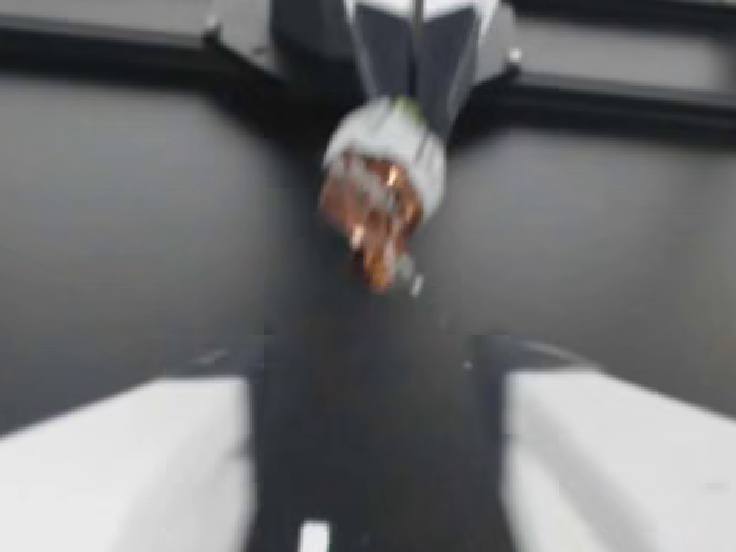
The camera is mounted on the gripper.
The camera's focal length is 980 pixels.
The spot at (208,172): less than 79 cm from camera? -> yes
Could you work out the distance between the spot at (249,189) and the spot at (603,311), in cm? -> about 19.5 cm
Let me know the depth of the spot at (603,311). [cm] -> about 47.4 cm
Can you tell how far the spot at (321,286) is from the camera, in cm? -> about 46.9 cm
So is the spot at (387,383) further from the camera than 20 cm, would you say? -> yes
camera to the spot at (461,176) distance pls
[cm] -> about 55.3 cm
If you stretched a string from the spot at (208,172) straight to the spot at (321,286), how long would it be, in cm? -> about 10.9 cm
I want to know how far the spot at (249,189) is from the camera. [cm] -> about 52.5 cm
